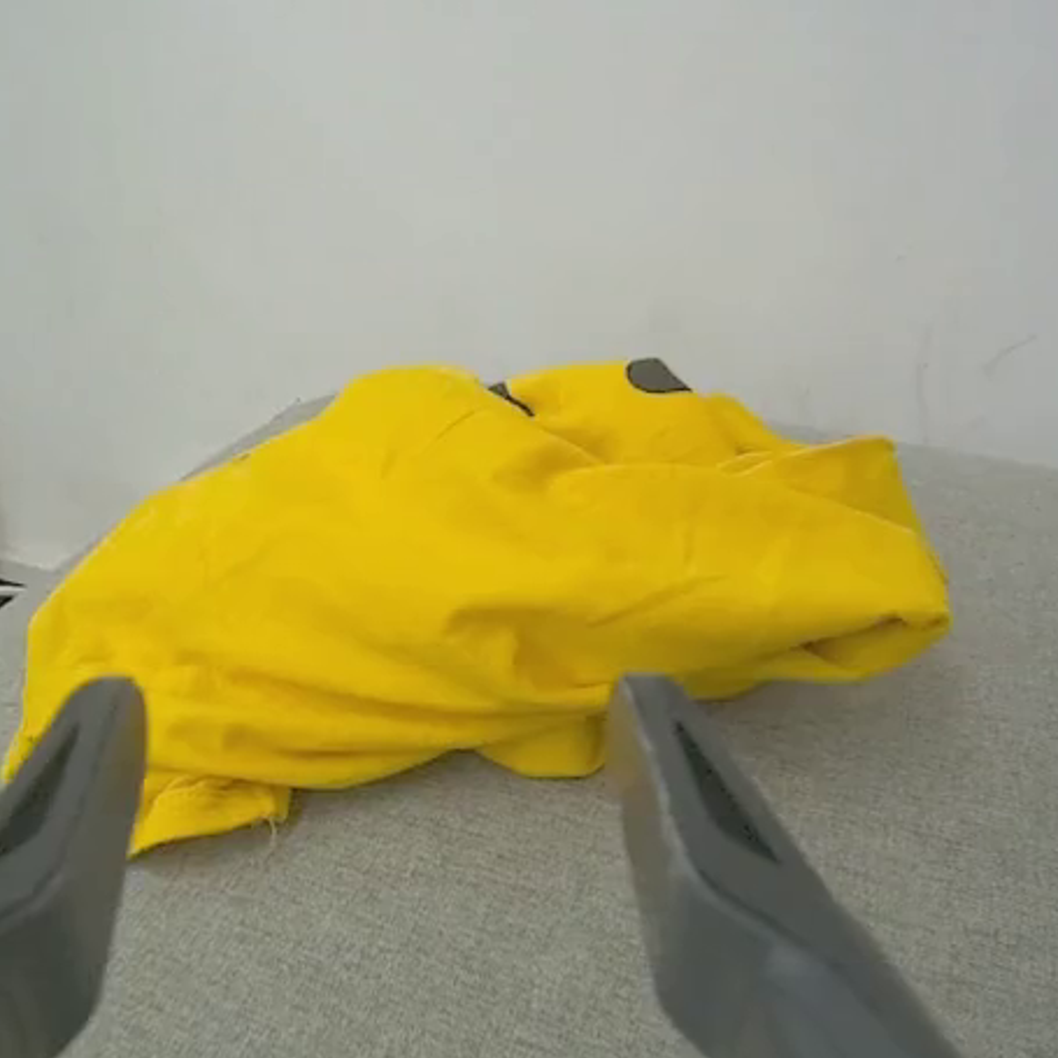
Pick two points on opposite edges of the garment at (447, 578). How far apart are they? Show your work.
True size: about 24.1 cm
Edge pixels: (29, 650), (907, 501)
Size in the image = sqrt((907 - 29)^2 + (650 - 501)^2) = 891 px
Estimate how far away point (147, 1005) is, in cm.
25.6
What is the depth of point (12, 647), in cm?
40.4
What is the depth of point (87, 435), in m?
0.96
